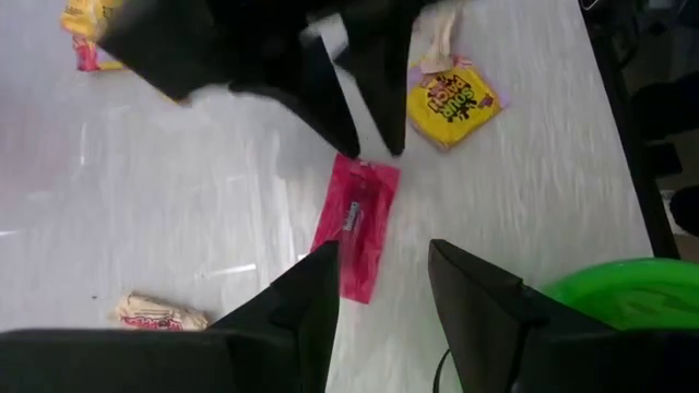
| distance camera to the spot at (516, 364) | 61 mm |
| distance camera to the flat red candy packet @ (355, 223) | 288 mm |
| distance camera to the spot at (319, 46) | 200 mm |
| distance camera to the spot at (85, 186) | 313 mm |
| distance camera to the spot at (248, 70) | 169 mm |
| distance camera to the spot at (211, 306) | 290 mm |
